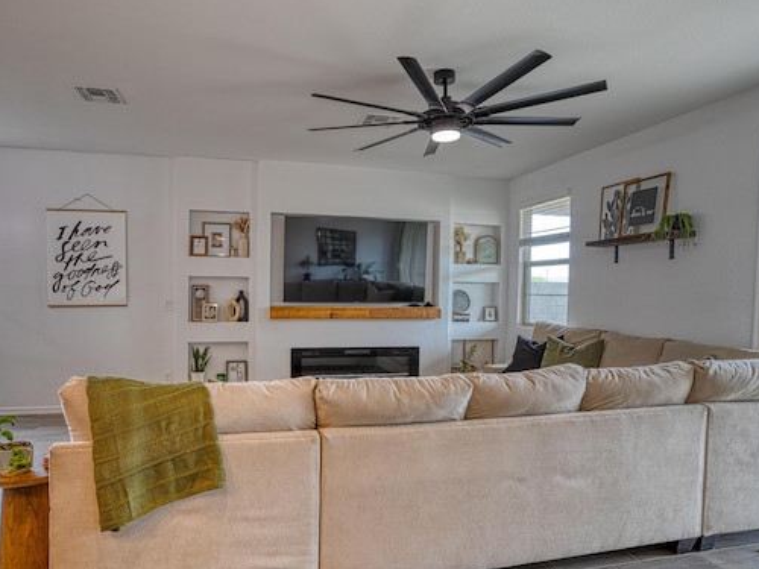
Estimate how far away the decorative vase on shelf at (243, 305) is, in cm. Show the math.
Endpoints: (240, 289), (244, 321)
Actual span ≈ 34.4 cm
Apparent span = sqrt((244 - 240)^2 + (321 - 289)^2) = 32 px
Focal length ≈ 480 px
Depth = focal length * actual span / apparent span = 480 * 34.4 / 32 = 516.0 cm
